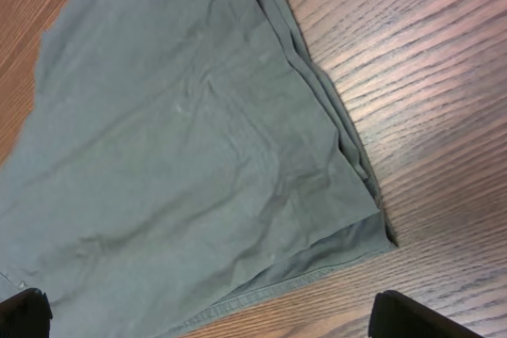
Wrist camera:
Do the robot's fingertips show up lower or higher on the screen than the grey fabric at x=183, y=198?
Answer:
lower
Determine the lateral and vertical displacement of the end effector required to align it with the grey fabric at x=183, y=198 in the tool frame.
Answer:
left 0.024 m / down 0.069 m
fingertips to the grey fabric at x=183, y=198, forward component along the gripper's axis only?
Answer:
0.198 m
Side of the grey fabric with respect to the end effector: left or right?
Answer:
left
